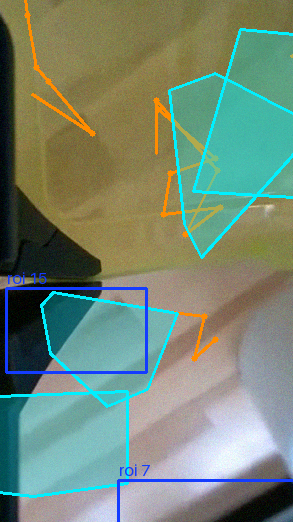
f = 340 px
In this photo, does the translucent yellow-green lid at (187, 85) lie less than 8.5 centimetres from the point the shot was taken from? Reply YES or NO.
NO

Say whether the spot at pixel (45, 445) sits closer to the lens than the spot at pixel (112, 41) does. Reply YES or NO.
NO

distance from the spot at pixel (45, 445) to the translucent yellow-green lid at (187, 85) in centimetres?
23.8 centimetres

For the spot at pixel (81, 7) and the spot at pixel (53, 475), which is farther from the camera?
the spot at pixel (53, 475)

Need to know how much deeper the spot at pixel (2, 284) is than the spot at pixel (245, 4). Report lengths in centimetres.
3.6 centimetres

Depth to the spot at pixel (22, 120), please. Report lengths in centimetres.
16.9 centimetres

